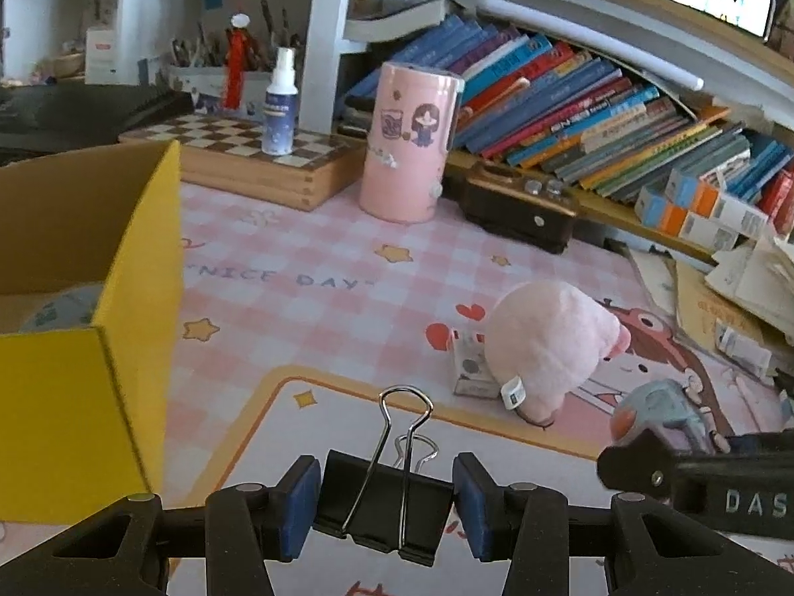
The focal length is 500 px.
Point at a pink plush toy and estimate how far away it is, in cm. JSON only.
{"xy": [547, 347], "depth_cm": 27.2}
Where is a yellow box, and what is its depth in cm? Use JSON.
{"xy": [18, 366], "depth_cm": 13.3}
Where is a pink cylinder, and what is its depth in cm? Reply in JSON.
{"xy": [412, 141], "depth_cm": 46.0}
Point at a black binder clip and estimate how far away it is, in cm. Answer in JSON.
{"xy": [385, 506], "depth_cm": 13.8}
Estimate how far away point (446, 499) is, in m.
0.139
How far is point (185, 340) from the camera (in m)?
0.316
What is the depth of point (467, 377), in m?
0.311
